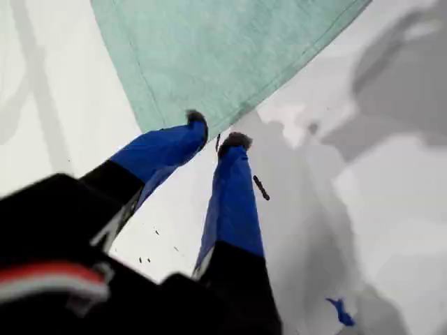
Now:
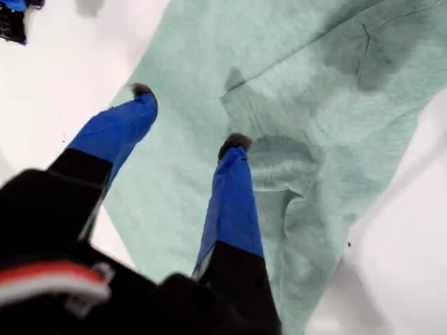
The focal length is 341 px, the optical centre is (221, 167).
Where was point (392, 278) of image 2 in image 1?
out of view
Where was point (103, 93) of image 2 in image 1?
out of view
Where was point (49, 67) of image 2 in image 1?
out of view
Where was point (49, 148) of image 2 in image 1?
out of view
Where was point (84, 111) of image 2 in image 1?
out of view
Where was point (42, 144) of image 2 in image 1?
out of view
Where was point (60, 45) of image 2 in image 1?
out of view
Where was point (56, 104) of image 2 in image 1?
out of view
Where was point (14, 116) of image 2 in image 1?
out of view
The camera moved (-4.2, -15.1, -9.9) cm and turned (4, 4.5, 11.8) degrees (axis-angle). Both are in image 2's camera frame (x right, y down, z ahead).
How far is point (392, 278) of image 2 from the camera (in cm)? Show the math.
In image 1: out of view, so can't triangulate
Estimated depth ~ 23.2 cm
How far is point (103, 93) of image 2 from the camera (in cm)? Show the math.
In image 1: out of view, so can't triangulate
Estimated depth ~ 35.9 cm
